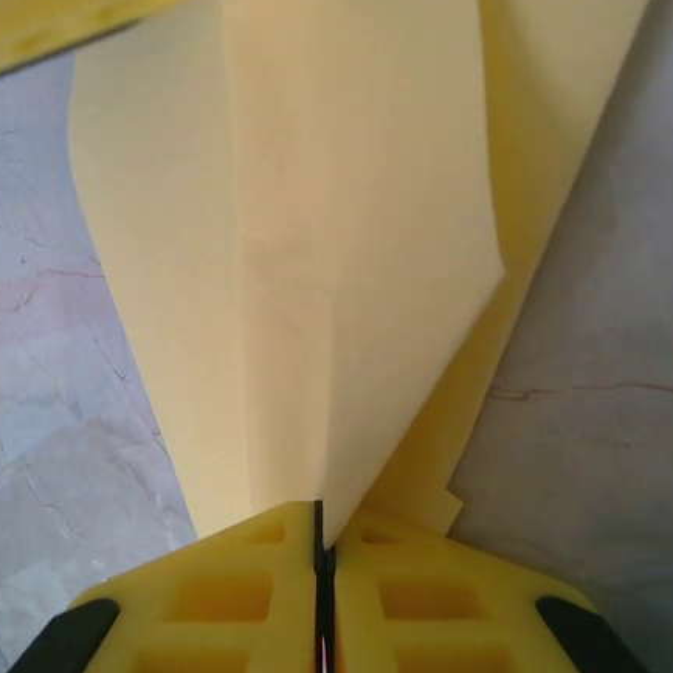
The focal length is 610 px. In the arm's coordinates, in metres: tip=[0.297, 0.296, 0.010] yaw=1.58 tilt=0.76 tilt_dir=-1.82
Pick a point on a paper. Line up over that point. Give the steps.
Paper: pixel (340, 210)
Spot straight below the gripper: (335, 528)
Offset right in the image ≈ 0.004 m
Offset up in the image ≈ 0.050 m
Image right, in the arm's axes = (cos(yaw), sin(yaw)) = (cos(1.58), sin(1.58)) = (-0.009, 1.000)
Image up, in the arm's axes = (-sin(yaw), cos(yaw)) = (-1.000, -0.009)
Move = offset right × image right + offset up × image up = 0.004 × (-0.009, 1.000) + 0.050 × (-1.000, -0.009) = (-0.050, 0.004) m
Goal = tip + move = (0.297, 0.296) + (-0.050, 0.004) = (0.247, 0.300) m
Distance to move = √((-0.050)² + 0.004²) = 0.050 m
Lined up before moving (within 0.02 m)? 0.050 ≥ 0.02, so no
